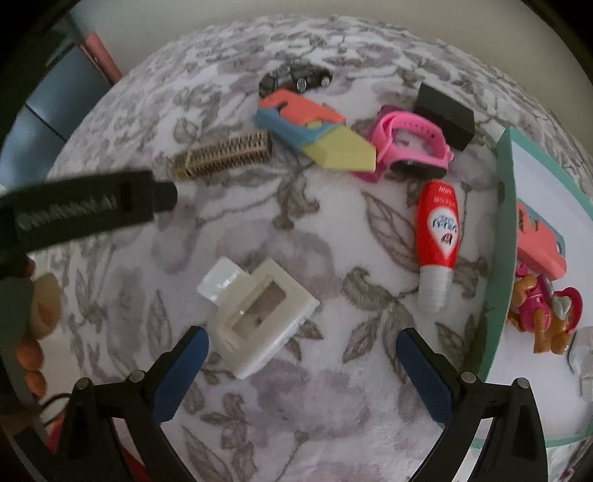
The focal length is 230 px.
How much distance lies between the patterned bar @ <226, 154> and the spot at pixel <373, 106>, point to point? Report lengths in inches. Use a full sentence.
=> The spot at pixel <373, 106> lies at a distance from the patterned bar @ <226, 154> of about 5.1 in.
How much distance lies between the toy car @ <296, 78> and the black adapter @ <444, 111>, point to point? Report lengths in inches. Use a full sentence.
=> The black adapter @ <444, 111> lies at a distance from the toy car @ <296, 78> of about 5.0 in.
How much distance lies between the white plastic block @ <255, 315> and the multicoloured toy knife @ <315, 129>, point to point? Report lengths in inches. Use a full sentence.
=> The multicoloured toy knife @ <315, 129> lies at a distance from the white plastic block @ <255, 315> of about 4.7 in.
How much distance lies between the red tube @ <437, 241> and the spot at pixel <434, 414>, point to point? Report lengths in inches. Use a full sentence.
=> The spot at pixel <434, 414> lies at a distance from the red tube @ <437, 241> of about 3.3 in.
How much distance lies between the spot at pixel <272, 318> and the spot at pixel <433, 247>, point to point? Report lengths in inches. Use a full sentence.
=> The spot at pixel <433, 247> lies at a distance from the spot at pixel <272, 318> of about 3.4 in.
